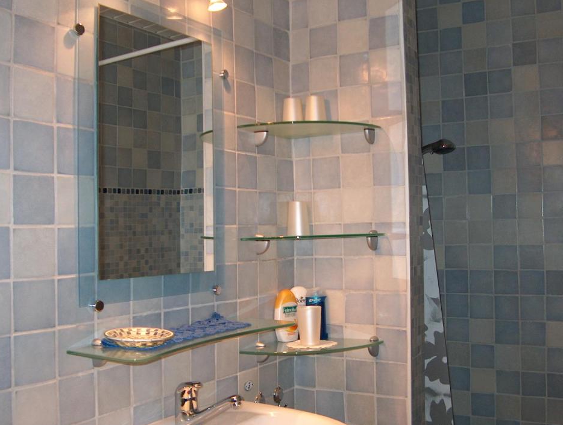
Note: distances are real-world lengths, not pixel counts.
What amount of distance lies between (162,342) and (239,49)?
35.5 inches

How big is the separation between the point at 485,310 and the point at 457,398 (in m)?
0.31

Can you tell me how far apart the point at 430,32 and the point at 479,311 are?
3.13 feet

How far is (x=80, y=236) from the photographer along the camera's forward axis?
1.24m

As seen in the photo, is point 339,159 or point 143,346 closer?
point 143,346

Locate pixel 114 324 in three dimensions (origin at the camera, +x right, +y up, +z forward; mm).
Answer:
(-365, -245, 1308)

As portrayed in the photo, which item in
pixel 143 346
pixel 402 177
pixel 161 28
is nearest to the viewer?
pixel 143 346

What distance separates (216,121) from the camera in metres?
1.62

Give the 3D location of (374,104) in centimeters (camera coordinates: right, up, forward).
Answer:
(28, 33, 180)

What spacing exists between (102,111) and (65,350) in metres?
0.50

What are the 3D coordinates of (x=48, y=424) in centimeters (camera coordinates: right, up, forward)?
(-45, -41, 117)

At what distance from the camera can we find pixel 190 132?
1.51 meters

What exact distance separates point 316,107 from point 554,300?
97 cm

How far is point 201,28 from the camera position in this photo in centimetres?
157

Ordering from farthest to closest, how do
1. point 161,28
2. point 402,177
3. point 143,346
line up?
point 402,177 → point 161,28 → point 143,346

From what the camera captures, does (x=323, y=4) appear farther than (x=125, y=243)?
Yes

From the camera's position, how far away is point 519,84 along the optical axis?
6.29ft

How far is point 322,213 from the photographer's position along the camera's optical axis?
1873 millimetres

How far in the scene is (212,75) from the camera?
1.60m

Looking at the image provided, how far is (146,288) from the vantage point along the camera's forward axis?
4.56 ft

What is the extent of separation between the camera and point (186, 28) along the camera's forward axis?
1.52 m

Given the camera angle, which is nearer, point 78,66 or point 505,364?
point 78,66

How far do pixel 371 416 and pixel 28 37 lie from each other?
1.35m
